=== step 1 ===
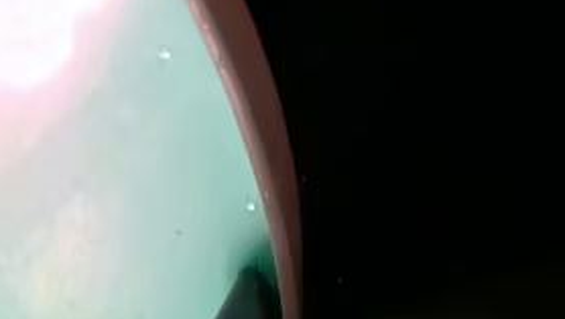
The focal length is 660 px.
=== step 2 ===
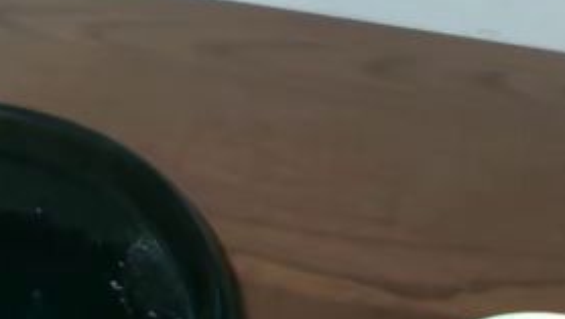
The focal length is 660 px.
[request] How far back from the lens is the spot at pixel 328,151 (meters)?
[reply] 0.433 m
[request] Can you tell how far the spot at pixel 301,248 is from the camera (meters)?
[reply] 0.360 m
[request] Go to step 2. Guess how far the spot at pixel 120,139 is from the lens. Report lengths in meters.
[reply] 0.425 m
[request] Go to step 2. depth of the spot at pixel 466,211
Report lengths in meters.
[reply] 0.396 m
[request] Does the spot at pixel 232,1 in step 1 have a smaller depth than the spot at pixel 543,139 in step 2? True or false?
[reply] true
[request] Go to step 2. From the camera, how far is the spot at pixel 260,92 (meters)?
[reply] 0.485 m
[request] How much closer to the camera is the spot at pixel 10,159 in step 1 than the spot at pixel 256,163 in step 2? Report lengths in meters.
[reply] 0.307 m
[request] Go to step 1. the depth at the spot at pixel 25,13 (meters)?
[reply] 0.092 m
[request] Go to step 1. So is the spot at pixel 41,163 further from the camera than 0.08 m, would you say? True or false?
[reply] true
